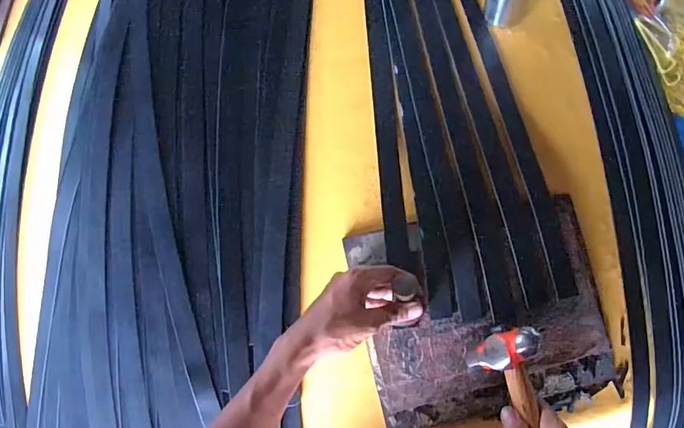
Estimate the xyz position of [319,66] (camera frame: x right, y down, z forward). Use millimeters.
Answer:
(-36, -221, 685)

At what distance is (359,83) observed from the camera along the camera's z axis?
0.670 metres

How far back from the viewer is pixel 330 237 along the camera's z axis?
60.1 centimetres

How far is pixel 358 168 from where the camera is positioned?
62.6 centimetres

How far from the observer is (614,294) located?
538 mm

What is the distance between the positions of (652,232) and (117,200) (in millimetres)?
718

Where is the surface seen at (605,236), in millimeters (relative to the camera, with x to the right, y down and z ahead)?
(345, 15, 562)

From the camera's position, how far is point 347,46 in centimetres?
69.1

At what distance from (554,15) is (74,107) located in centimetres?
78.6

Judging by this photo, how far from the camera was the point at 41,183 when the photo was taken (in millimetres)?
671

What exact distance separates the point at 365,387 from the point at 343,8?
568 millimetres

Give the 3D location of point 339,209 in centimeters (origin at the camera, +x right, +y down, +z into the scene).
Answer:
(-0.3, -0.6, 61.1)

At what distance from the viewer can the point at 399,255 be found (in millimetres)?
563

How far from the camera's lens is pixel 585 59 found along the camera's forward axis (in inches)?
25.59

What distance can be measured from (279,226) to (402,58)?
303 mm

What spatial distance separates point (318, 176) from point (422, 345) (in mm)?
256

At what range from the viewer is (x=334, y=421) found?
1.735 ft

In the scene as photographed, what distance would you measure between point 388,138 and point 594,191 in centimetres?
28.3
